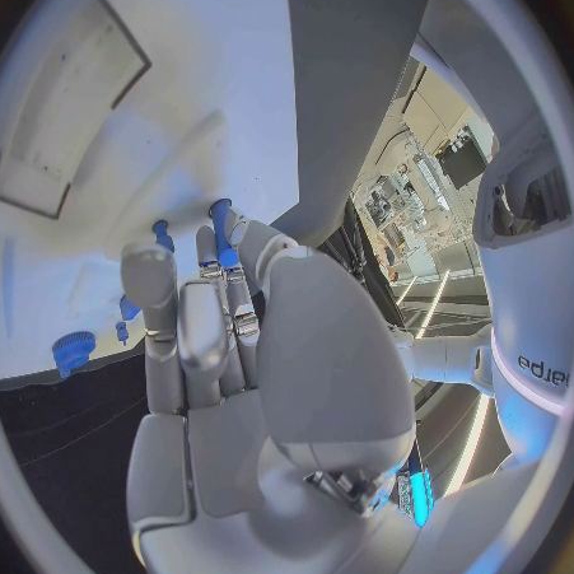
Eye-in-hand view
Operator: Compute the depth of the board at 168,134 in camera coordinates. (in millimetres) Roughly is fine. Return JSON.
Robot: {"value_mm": 61}
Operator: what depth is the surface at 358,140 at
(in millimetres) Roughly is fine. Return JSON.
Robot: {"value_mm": 184}
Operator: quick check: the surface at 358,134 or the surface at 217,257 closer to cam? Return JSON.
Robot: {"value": "surface at 217,257"}
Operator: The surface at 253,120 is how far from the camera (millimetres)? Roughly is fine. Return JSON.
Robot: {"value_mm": 89}
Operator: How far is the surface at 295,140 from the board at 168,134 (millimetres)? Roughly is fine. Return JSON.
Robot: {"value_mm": 102}
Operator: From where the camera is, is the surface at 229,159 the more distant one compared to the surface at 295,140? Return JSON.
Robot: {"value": false}
